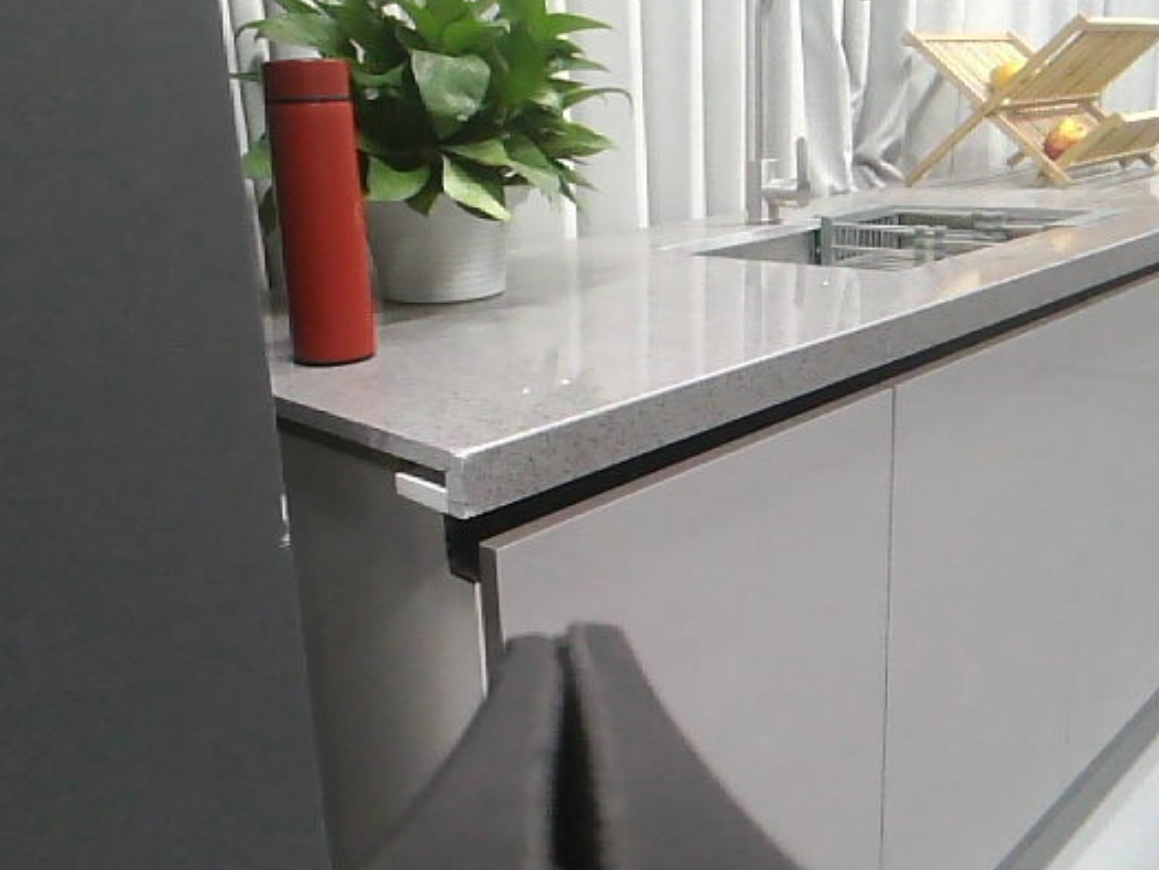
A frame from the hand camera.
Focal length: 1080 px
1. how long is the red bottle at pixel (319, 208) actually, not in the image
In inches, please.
9.5 in
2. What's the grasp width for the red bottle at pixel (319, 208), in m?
0.066 m
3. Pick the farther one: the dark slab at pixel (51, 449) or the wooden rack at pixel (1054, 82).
the wooden rack
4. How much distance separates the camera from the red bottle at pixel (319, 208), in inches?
33.7 in
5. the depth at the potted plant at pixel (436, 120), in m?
1.014 m
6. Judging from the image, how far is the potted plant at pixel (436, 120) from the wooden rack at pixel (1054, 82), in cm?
164.8 cm
